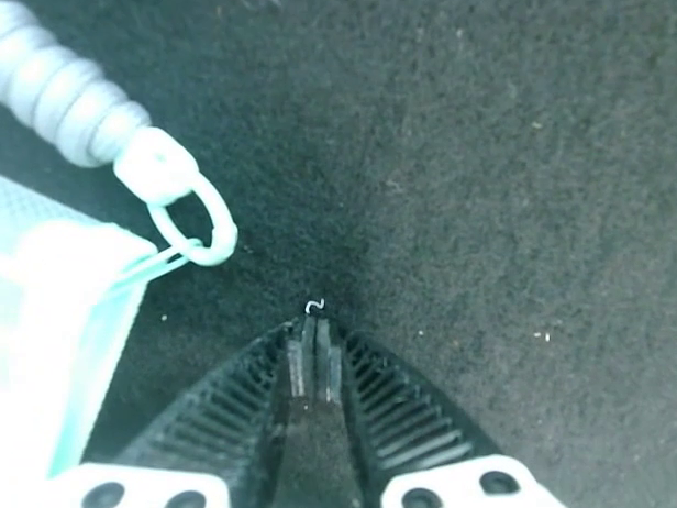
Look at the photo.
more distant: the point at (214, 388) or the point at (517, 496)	point at (214, 388)
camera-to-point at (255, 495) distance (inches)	3.4
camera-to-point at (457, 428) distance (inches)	3.7
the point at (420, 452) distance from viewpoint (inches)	3.5
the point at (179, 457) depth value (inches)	3.3
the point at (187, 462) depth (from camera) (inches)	3.3
